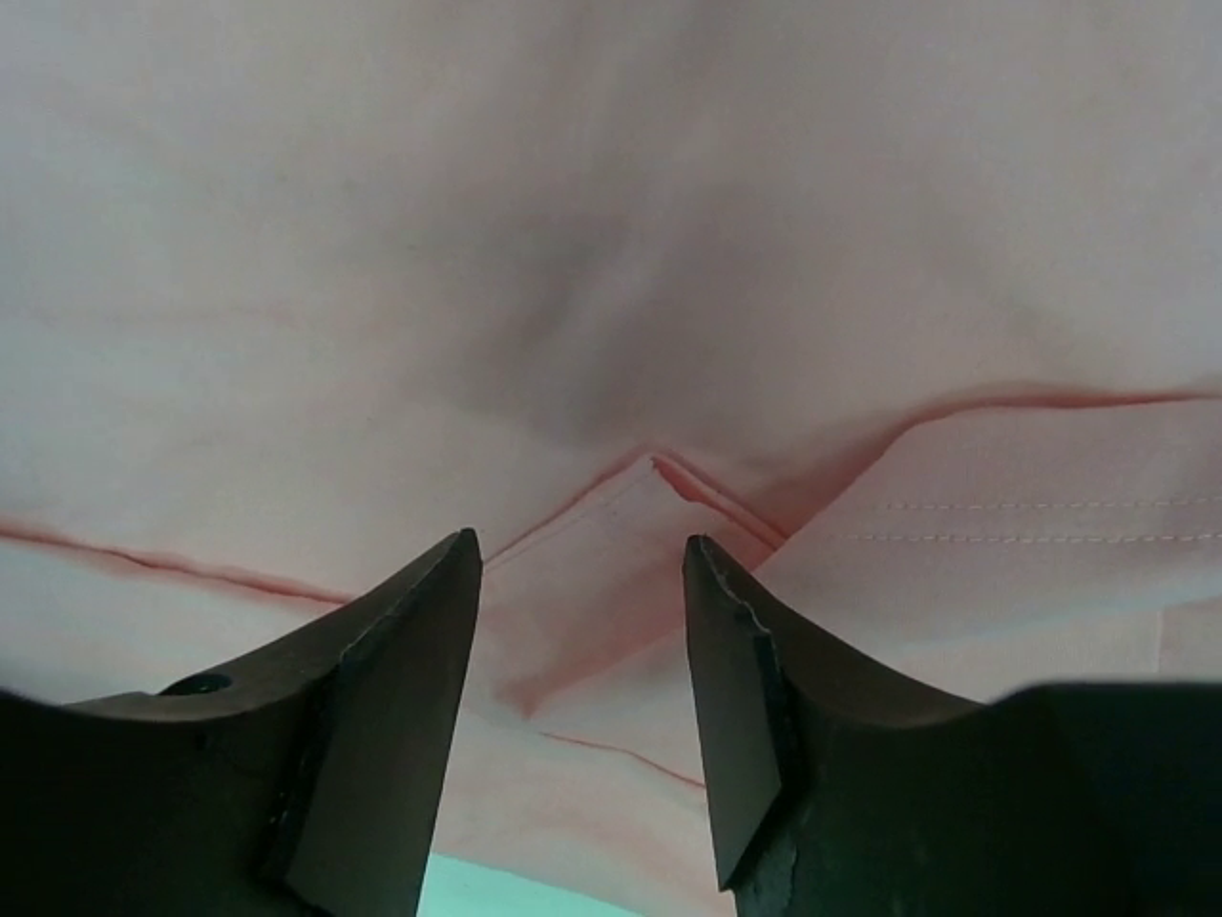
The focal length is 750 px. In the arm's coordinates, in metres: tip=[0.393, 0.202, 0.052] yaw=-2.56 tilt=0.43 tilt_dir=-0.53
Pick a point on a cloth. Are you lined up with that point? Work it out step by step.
Cloth: pixel (371, 276)
Spot straight below the gripper: (612, 475)
Gap right in the image ≈ -0.053 m
Gap up in the image ≈ 0.045 m
Image right, in the arm's axes = (cos(yaw), sin(yaw)) = (cos(-2.56), sin(-2.56)) = (-0.836, -0.549)
Image up, in the arm's axes = (-sin(yaw), cos(yaw)) = (0.549, -0.836)
Move = gap right × image right + gap up × image up = -0.053 × (-0.836, -0.549) + 0.045 × (0.549, -0.836) = (0.069, -0.009) m
Target = tip + move = (0.393, 0.202) + (0.069, -0.009) = (0.462, 0.193) m
Distance to move = √(0.069² + (-0.009)²) = 0.070 m
Lined up (within 0.02 m)? 0.070 ≥ 0.02, so no
